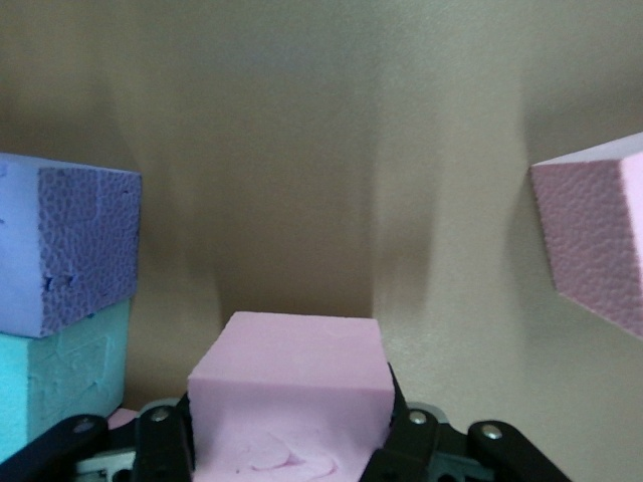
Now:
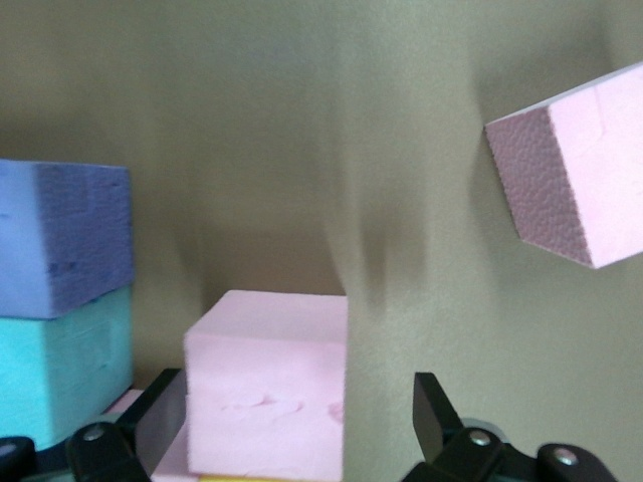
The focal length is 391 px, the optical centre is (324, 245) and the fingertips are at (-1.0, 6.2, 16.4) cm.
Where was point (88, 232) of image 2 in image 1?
[91, 242]
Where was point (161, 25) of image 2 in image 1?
[193, 26]
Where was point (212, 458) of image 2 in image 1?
out of view
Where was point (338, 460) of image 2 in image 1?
out of view
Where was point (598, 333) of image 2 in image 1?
[634, 403]
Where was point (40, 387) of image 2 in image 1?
[21, 411]
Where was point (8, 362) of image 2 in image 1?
out of view
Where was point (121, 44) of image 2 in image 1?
[148, 43]
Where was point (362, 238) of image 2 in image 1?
[384, 273]
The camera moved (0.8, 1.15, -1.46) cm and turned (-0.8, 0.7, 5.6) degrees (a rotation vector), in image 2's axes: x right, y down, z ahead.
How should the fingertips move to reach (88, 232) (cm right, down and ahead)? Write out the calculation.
In image 1: (91, 242)
Lens distortion: small
With the camera's turn undone = (91, 242) rotated by (0.8, -0.7, -5.6) degrees = (85, 260)
Disparity in y = 260 − 232 = 28 px
Pixels from centre = 260 − 245 = 15 px
Depth = (focal length × move down − pixels from centre × move ahead) / disparity = (391 × 1.15 − 15 × (-1.46)) / 28 = (449.65 − (-21.9)) / 28 = 471.55 / 28 = 16.8 cm
Right of the camera = (x − centre x) × depth / focal length = (88 − 324) × 16.8 / 391 = -10.1 cm
Down from the camera = (y − centre y) × depth / focal length = (232 − 245) × 16.8 / 391 = -0.6 cm
From the fingertips = (right, down, depth) − fingertips = (-10.1, -0.6, 16.8) − (-1.0, 6.2, 16.4) = (-9.1, -6.8, 0.4) cm
Between the fingers? no
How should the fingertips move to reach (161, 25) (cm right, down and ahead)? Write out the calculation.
In image 1: (193, 26)
Lens distortion: small
With the camera's turn undone = (193, 26) rotated by (0.8, -0.7, -5.6) degrees = (165, 32)
Disparity in y = 32 − 25 = 7 px, too small to triangulate
Depth ≈ 18.2 cm
Right of the camera ≈ -7.7 cm
Down from the camera ≈ -10.4 cm
From the fingertips = (right, down, depth) − fingertips = (-7.7, -10.4, 18.2) − (-1.0, 6.2, 16.4) = (-6.7, -16.6, 1.8) cm
Between the fingers? no
